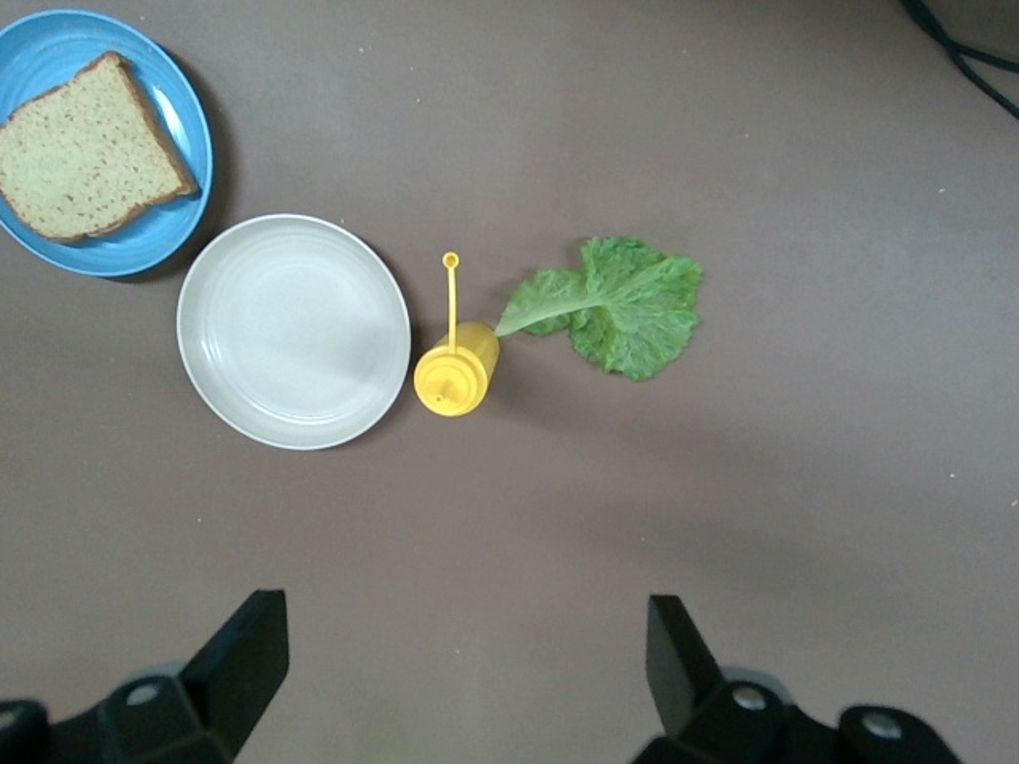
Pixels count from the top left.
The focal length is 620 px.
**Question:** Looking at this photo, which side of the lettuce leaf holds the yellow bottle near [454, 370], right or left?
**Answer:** Left

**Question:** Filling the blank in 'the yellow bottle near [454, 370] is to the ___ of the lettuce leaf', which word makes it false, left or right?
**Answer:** Right

